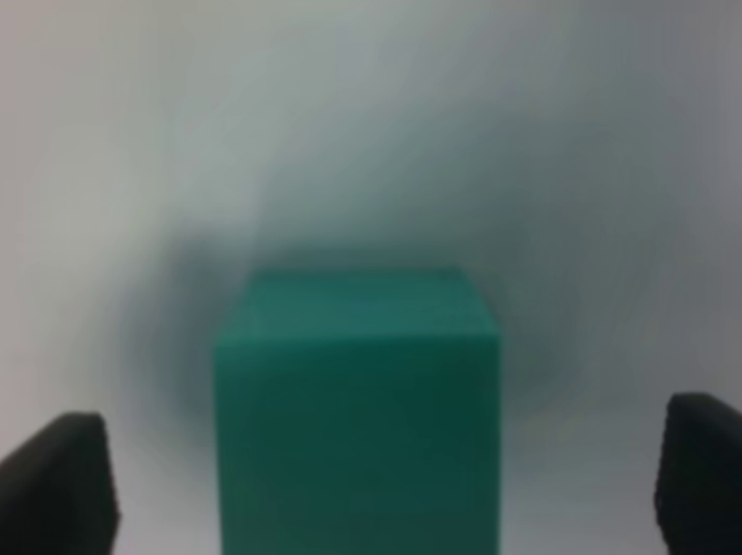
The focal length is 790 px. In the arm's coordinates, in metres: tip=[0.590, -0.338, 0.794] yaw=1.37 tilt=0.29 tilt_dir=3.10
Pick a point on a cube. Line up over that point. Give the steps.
Cube: at (357, 412)
Spot straight below the gripper: (368, 441)
Error right in the picture ≈ -0.002 m
Error up in the picture ≈ 0.008 m
Picture right, in the arm's axes = (cos(yaw), sin(yaw)) = (cos(1.37), sin(1.37)) = (0.199, 0.980)
Picture up, in the arm's axes = (-sin(yaw), cos(yaw)) = (-0.980, 0.199)
Move = error right × picture right + error up × picture up = -0.002 × (0.199, 0.980) + 0.008 × (-0.980, 0.199) = (-0.008, 0.000) m
New position = tip + move = (0.590, -0.338) + (-0.008, 0.000) = (0.582, -0.338) m
Length of the move = √((-0.008)² + 0.000²) = 0.008 m
Lined up before the move (within 0.02 m)? 0.008 < 0.02, so yes
